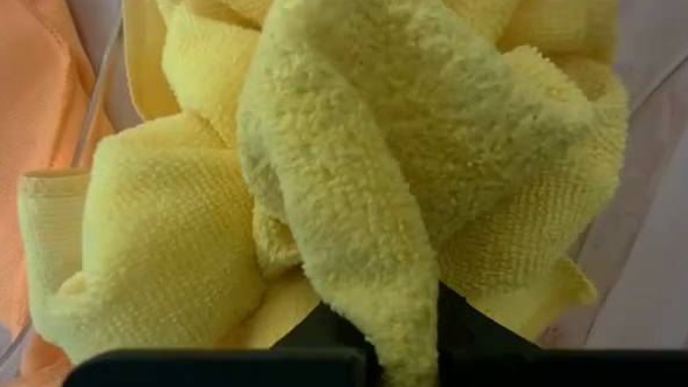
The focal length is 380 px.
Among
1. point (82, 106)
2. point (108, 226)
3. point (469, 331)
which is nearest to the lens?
point (469, 331)

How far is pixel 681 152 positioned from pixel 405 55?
199mm

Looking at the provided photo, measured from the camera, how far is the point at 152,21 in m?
0.12

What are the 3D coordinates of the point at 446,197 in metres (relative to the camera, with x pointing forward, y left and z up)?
(0.084, -0.023, -0.001)

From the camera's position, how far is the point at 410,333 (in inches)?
2.49

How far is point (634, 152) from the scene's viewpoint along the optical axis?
0.19 m

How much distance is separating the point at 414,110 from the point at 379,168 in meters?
0.02

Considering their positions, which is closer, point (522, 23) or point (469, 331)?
point (469, 331)

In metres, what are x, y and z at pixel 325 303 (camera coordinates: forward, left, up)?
(0.072, 0.003, -0.021)

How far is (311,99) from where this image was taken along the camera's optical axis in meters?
0.07

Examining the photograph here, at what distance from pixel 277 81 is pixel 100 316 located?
0.07 metres

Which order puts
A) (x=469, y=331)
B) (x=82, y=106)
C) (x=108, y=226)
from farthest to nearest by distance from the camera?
1. (x=82, y=106)
2. (x=108, y=226)
3. (x=469, y=331)

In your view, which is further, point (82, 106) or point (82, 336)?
point (82, 106)

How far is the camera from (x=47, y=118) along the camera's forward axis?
189mm

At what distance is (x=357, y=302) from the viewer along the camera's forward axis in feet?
0.22

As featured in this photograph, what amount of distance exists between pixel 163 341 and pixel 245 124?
57 millimetres

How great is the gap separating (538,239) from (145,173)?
0.319 feet

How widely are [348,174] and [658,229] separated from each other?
205 millimetres

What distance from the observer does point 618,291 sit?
19.6cm

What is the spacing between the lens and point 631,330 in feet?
0.64

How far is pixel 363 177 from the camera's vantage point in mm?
71

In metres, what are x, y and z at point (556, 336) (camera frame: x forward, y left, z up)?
(0.200, -0.114, -0.077)

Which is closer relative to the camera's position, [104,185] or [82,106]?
[104,185]
